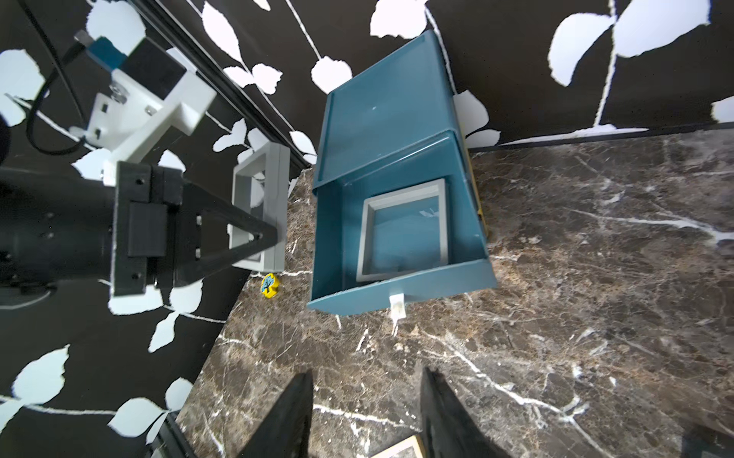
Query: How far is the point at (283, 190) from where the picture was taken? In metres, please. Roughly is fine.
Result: 0.22m
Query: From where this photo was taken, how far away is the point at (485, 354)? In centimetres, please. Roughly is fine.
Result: 35cm
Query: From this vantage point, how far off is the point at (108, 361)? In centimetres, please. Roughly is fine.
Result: 53cm
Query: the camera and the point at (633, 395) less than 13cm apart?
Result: No
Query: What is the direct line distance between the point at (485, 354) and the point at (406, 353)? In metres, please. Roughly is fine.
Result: 0.11m
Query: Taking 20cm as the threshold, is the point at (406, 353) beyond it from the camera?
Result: Yes
